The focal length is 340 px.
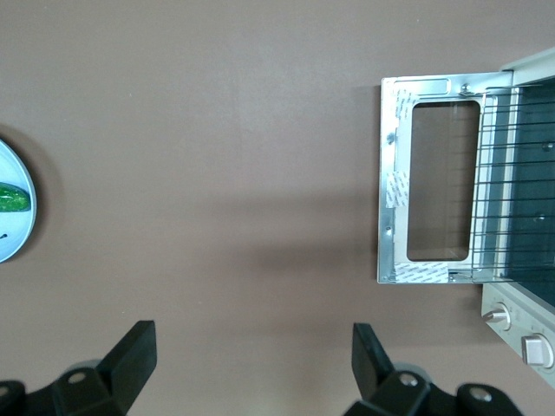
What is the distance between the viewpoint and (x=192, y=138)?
49.4 centimetres

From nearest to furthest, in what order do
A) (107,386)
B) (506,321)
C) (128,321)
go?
(107,386)
(506,321)
(128,321)

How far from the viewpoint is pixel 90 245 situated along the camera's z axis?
53.4 cm

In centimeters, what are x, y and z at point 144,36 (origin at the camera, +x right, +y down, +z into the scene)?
(-19.4, -24.3, 46.8)

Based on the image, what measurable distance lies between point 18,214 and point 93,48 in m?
0.280

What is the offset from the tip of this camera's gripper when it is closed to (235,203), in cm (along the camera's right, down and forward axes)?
(-6.0, -6.2, 35.7)

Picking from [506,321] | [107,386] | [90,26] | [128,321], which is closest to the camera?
[107,386]

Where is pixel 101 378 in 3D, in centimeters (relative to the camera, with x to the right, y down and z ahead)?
(-5.5, 5.2, 10.1)

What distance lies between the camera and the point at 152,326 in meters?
0.146

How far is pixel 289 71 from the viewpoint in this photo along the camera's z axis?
1.547ft

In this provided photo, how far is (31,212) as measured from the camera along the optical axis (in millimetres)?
508

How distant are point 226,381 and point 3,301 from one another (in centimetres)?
40.2

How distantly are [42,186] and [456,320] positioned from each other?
69.2 cm

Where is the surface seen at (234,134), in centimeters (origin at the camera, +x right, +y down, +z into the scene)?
(-6.9, -10.9, 49.1)

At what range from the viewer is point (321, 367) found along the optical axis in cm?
56.3

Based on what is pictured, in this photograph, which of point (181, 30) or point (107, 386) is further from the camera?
point (181, 30)

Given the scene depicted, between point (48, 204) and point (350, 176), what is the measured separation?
1.555 feet

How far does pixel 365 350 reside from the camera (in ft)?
0.374

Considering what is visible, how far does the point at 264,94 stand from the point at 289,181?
130mm

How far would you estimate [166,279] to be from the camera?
0.541 meters

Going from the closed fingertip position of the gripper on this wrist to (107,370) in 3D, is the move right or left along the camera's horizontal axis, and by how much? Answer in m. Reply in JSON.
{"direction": "left", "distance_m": 0.045}

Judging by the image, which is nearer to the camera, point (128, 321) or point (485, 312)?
point (485, 312)

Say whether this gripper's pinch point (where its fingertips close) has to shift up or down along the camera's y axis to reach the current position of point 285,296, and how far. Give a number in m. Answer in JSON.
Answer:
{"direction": "down", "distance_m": 0.089}

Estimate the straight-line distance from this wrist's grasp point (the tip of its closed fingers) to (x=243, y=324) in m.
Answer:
0.424

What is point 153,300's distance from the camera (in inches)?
21.62

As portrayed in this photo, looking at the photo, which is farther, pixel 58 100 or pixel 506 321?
pixel 58 100

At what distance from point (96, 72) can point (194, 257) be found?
310 mm
